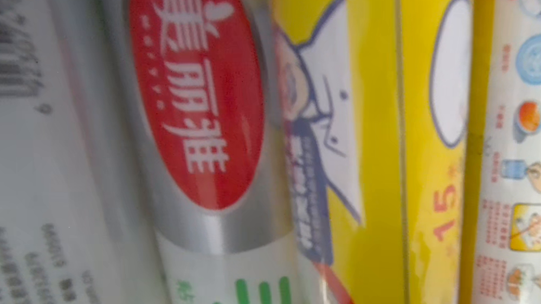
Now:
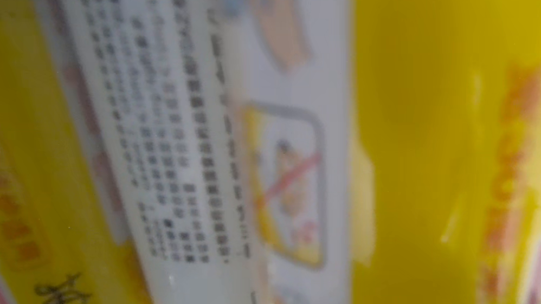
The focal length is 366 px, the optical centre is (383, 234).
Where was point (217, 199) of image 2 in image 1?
out of view
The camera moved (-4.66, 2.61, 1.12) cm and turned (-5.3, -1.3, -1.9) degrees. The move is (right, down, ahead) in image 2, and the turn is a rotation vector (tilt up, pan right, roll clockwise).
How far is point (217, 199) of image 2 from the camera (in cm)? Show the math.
In image 1: out of view, so can't triangulate
Depth by eye ≈ 6.6 cm
